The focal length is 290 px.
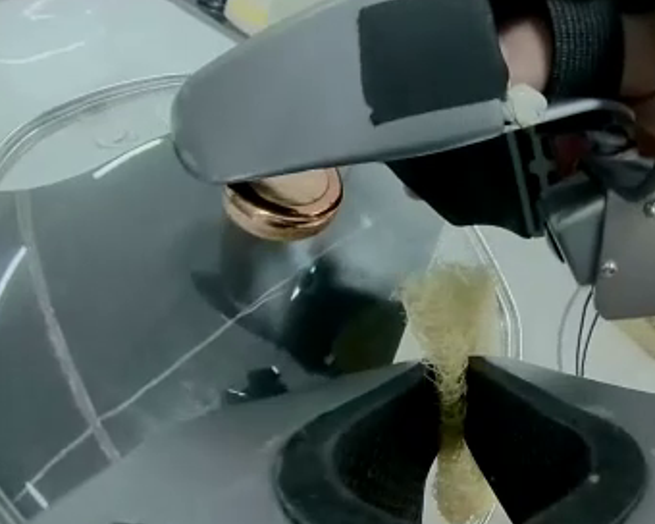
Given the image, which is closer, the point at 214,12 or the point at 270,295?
the point at 270,295

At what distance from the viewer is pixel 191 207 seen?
0.161 metres

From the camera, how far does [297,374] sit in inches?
5.13

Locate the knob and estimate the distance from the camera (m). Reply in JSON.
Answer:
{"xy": [284, 203], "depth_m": 0.106}

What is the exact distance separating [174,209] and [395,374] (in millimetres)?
139

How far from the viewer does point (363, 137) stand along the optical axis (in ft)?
0.198

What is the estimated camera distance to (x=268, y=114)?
0.219 ft

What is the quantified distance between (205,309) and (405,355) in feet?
0.312

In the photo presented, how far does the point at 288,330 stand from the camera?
0.141m

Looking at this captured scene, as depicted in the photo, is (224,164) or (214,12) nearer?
(224,164)

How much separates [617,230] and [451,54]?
0.259ft

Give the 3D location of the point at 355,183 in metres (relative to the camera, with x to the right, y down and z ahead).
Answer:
(0.018, -0.056, 0.210)

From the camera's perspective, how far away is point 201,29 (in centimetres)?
30.8

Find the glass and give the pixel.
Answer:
[89,286]

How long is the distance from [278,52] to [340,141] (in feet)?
0.082

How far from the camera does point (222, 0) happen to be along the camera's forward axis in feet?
1.033

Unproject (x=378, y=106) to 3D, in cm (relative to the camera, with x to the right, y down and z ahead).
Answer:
(0.9, -3.2, 5.5)

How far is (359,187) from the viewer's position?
0.210 m

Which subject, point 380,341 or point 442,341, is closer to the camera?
point 442,341
